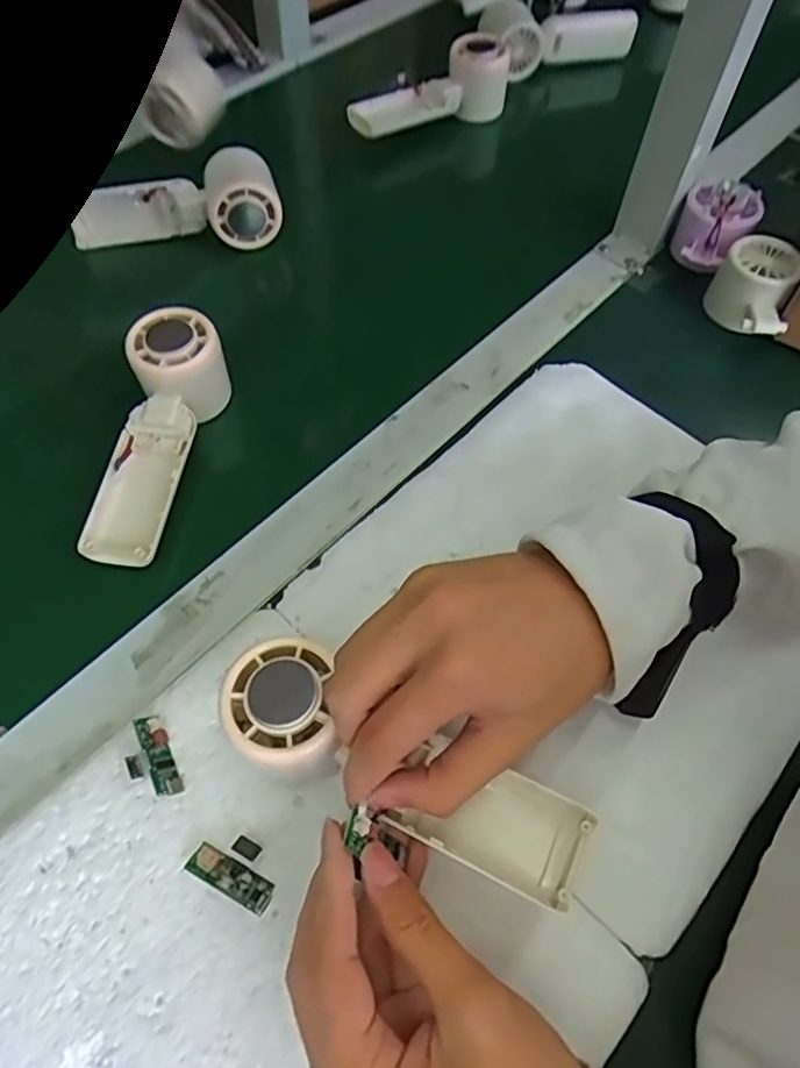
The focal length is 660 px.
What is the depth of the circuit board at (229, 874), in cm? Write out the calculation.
Edge pixels: (193, 853), (270, 902)
Physical span ≈ 4.0 cm
Apparent span = √((270 - 193)² + (902 - 853)²) = 91 px
Depth = focal length × physical span / apparent span = 660 × 4.0 / 91 = 29.0 cm
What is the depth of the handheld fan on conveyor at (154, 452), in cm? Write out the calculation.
Edge pixels: (194, 309), (133, 569)
Physical span ≈ 16.3 cm
Apparent span = √((194 - 133)² + (569 - 309)²) = 267 px
Depth = focal length × physical span / apparent span = 660 × 16.3 / 267 = 40.3 cm
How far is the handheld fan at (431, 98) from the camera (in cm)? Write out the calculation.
Edge pixels: (347, 107), (507, 84)
Physical span ≈ 15.0 cm
Apparent span = √((507 - 347)² + (107 - 84)²) = 162 px
Depth = focal length × physical span / apparent span = 660 × 15.0 / 162 = 61.1 cm
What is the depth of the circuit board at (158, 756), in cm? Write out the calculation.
Edge pixels: (137, 718), (162, 796)
Physical span ≈ 3.9 cm
Apparent span = √((162 - 137)² + (796 - 718)²) = 82 px
Depth = focal length × physical span / apparent span = 660 × 3.9 / 82 = 31.4 cm
